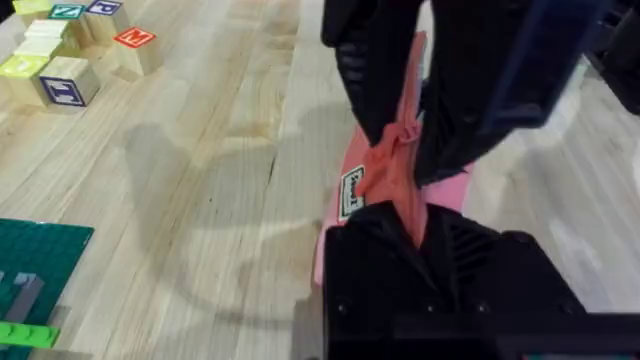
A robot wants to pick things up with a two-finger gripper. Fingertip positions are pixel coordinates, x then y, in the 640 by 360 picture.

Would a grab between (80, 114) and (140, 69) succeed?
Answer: No

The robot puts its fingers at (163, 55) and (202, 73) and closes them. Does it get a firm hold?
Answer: No

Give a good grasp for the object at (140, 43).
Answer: [[110, 67], [170, 53]]

